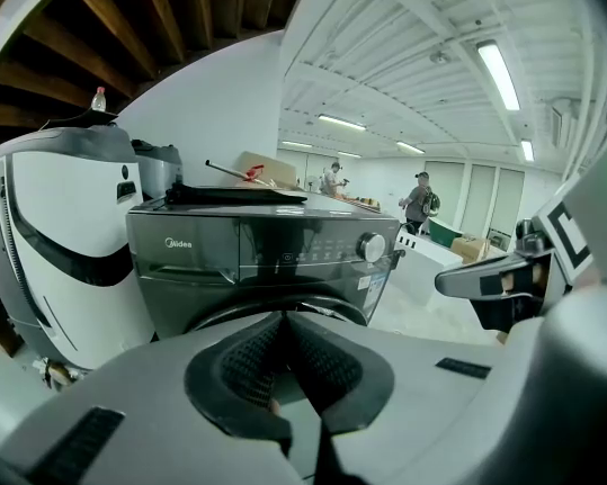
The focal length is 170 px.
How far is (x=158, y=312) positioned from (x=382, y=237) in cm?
54.2

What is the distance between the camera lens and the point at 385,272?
474 mm

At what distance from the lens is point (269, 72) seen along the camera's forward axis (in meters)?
1.382

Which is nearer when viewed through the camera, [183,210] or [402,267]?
[183,210]

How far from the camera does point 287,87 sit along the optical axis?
8.068ft

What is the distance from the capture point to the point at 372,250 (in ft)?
1.281

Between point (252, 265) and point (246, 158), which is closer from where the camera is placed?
point (252, 265)

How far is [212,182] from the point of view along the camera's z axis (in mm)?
1471

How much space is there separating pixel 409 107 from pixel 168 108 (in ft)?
13.325

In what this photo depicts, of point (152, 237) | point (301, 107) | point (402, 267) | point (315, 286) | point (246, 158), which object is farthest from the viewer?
point (301, 107)

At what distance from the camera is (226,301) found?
321mm

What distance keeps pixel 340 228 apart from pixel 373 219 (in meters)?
0.095

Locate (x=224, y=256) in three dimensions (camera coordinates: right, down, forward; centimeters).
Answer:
(-14.0, 2.6, 28.5)

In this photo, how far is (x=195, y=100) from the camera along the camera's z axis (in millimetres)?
1119

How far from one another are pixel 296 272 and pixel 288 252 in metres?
0.050

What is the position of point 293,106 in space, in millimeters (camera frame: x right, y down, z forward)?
(-156, -3089, 3197)

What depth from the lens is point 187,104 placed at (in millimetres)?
1094

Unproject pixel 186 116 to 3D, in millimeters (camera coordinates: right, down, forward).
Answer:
(-1082, -1192, 1134)

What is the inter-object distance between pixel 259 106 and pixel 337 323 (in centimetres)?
211.6

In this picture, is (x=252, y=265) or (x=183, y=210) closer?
(x=183, y=210)

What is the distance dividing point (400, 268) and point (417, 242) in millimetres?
443

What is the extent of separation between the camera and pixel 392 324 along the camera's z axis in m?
1.588

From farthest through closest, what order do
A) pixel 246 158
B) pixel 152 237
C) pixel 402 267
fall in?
1. pixel 402 267
2. pixel 246 158
3. pixel 152 237
